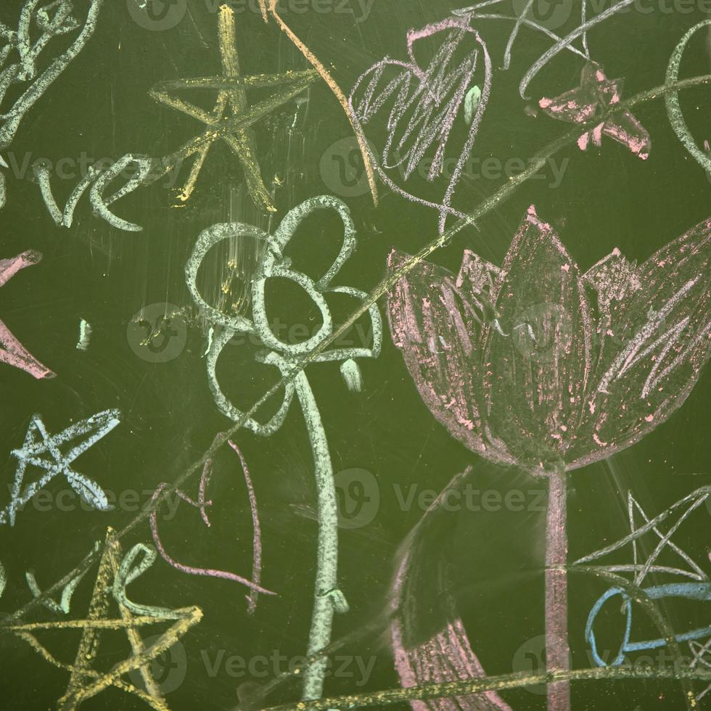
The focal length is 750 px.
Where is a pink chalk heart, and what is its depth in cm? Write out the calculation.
Location: (426, 111)
Endpoints: (408, 199), (442, 22)
Span in pixels = √((442 − 408)² + (199 − 22)²) = 180 px
Real span ≈ 15.7 cm
Depth = focal length × real span / span in pixels = 750 × 15.7 / 180 = 65.4 cm
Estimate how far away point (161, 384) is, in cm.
66.0
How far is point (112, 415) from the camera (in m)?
0.662
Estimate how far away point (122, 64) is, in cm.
65.2
